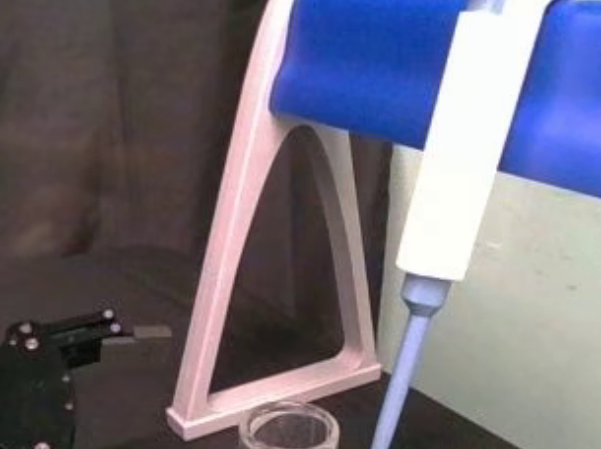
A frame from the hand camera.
Please determine how far apart the surface at (x=66, y=105) and the surface at (x=379, y=211) are. I'd say 37.7 cm.
Can you tell how far the surface at (x=379, y=211) is from the camera? The surface at (x=379, y=211) sits about 91.7 cm away.
Range to the surface at (x=339, y=412)? Roughly 53.6 cm.
What is the distance between the surface at (x=339, y=412) and the surface at (x=588, y=62), measured point to point? It comes to 30.9 cm.
